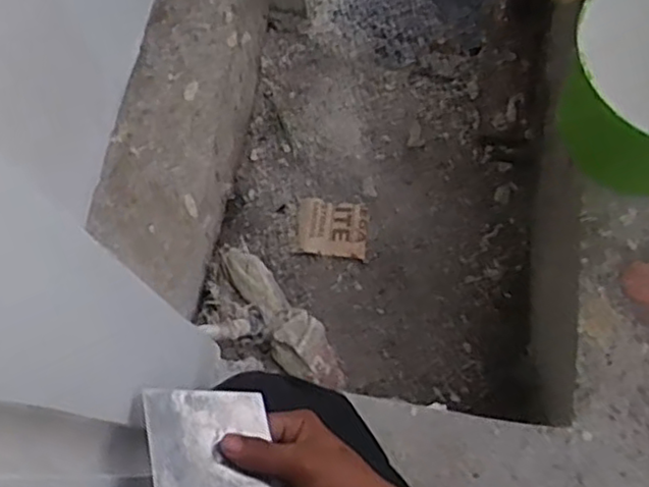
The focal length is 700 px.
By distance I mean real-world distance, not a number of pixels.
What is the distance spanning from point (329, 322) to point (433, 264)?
0.179 meters

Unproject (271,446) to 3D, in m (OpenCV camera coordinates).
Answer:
(-0.038, 0.143, 0.507)

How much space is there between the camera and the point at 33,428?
37.3 centimetres

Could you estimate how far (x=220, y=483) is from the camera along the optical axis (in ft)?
1.610

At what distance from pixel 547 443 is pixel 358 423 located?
0.203 metres

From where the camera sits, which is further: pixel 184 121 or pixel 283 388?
pixel 184 121

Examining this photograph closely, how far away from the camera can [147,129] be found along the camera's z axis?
0.904m

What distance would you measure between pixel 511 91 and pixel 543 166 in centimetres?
14.6

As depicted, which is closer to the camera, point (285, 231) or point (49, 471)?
point (49, 471)

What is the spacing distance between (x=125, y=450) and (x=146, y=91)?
542mm

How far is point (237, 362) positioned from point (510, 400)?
14.14 inches

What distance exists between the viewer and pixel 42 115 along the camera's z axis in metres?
0.686

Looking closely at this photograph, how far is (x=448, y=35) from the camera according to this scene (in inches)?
46.69

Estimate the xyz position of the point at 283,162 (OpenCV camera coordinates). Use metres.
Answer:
(-0.065, -0.128, 1.100)

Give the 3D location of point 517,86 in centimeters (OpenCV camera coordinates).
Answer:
(30.6, -25.1, 112.2)

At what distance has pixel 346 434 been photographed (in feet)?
2.235

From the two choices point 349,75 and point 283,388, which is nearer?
point 283,388

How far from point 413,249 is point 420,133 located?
8.10 inches

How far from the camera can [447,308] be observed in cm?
103.1

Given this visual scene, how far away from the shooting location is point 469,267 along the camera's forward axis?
1.064m

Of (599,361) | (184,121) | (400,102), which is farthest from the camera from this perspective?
(400,102)

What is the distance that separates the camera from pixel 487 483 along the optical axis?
72.7 centimetres

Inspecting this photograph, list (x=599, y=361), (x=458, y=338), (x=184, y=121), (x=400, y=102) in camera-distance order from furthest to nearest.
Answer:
(x=400, y=102) > (x=458, y=338) > (x=184, y=121) > (x=599, y=361)
